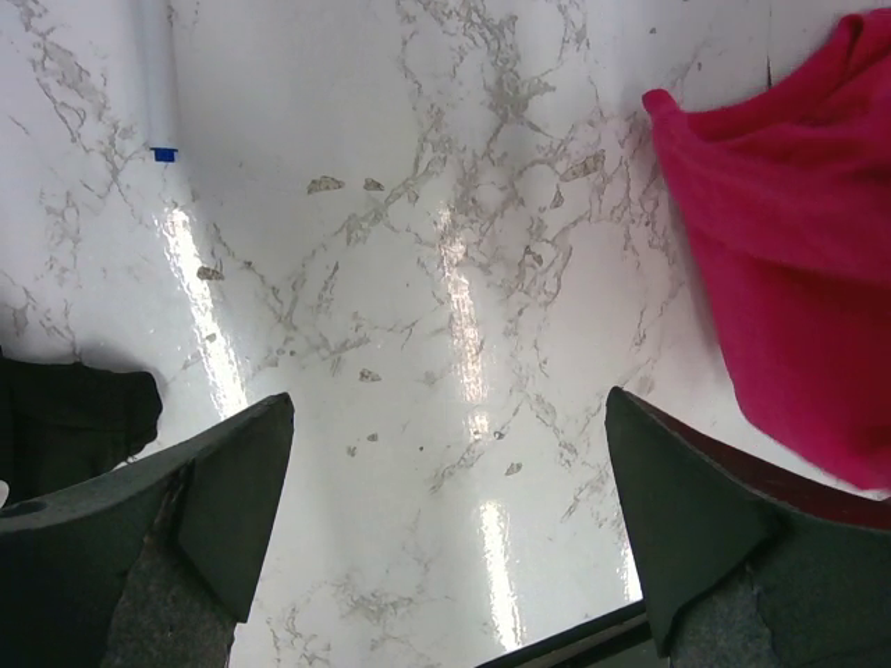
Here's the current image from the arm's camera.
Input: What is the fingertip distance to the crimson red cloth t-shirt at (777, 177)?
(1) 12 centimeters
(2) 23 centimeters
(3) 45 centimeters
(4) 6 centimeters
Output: 2
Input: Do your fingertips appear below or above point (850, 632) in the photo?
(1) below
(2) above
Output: 2
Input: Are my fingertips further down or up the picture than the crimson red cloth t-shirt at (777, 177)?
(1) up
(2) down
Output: 2
